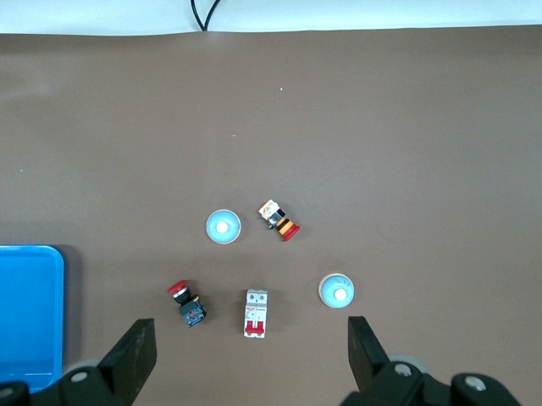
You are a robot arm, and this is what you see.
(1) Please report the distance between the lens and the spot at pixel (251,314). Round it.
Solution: 22 inches
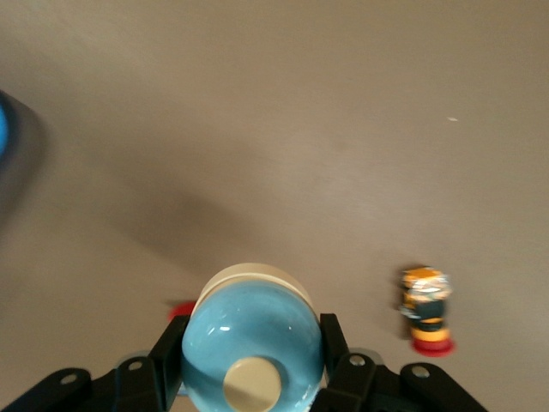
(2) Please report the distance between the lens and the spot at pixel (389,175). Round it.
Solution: 12 inches
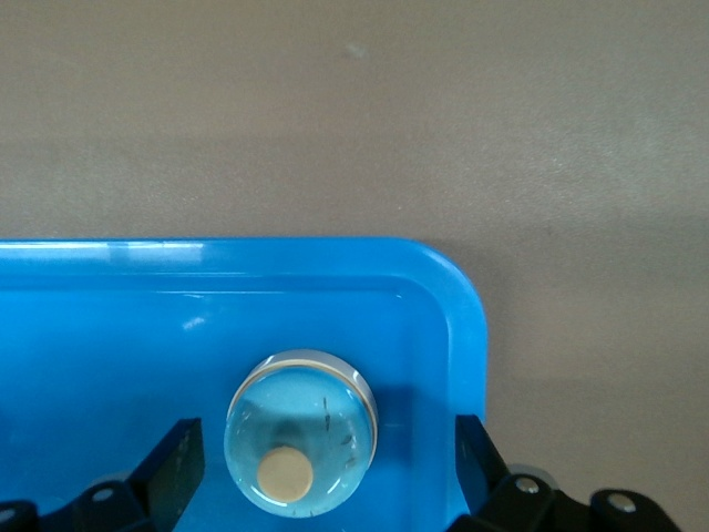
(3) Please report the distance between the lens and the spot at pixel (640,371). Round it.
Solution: 7 inches
